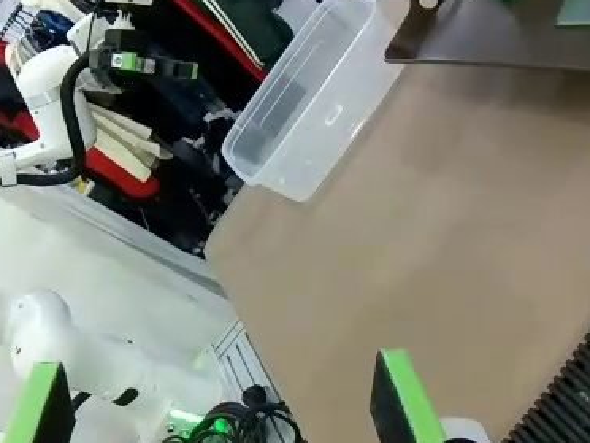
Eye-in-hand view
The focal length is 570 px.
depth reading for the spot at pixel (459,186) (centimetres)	63.4
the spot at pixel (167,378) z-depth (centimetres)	96.1
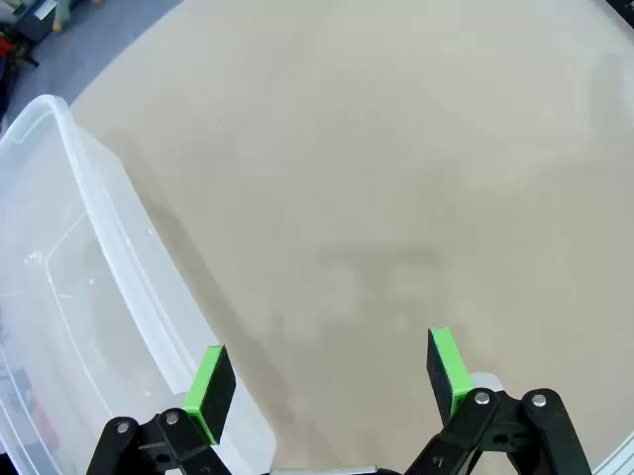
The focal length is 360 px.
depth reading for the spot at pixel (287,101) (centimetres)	27.3
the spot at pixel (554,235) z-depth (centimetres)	22.7
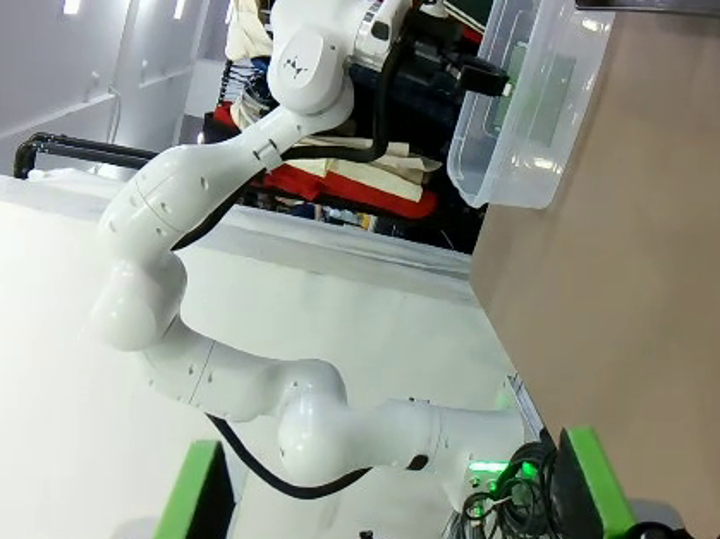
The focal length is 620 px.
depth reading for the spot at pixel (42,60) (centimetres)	275.7
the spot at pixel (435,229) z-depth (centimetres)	246.4
